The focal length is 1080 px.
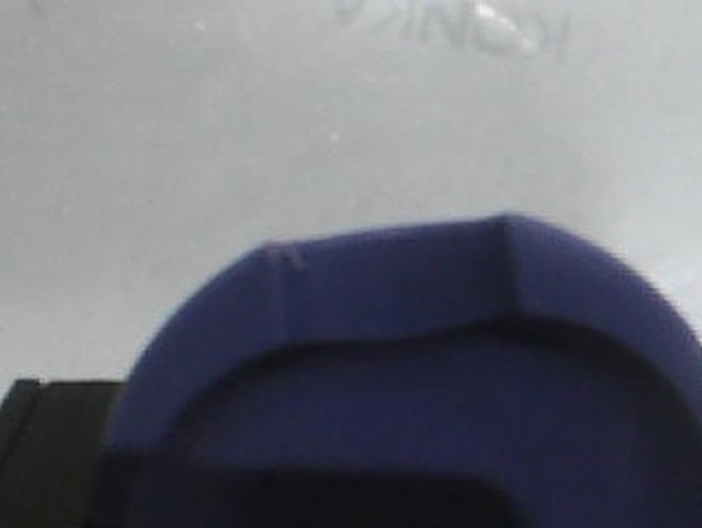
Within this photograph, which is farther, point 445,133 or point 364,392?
point 445,133

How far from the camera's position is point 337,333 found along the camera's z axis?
0.087 m

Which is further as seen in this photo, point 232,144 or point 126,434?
point 232,144

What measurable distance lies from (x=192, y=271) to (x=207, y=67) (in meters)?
0.029

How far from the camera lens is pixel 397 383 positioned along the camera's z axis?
0.088m

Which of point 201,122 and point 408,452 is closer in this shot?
point 408,452

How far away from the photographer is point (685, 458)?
88mm

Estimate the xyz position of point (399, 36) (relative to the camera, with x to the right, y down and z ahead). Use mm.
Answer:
(7, -32, 149)

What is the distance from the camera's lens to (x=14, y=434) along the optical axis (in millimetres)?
98

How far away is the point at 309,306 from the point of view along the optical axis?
0.287ft

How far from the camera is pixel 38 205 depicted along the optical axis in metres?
0.154

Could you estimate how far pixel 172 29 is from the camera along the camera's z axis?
0.148m

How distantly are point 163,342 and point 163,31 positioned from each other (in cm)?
7.3

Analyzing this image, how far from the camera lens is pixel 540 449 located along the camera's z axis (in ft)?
0.294

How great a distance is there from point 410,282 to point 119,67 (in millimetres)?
76

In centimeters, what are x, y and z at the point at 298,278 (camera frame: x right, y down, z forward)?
(-0.4, 0.1, 8.8)

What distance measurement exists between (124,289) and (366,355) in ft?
0.253

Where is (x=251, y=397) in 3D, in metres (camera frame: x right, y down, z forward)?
(-0.008, 0.010, 0.086)

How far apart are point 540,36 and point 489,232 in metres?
0.068

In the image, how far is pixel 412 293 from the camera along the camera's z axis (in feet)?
0.293
